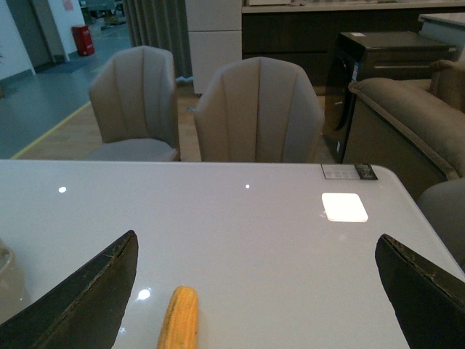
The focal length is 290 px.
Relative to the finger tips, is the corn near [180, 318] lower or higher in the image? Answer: The corn near [180, 318] is lower in the image.
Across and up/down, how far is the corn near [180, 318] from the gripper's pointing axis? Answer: It's 7.5cm to the left and 26.9cm down in the gripper's frame.
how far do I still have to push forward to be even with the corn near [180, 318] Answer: About 15.1cm along the axis.
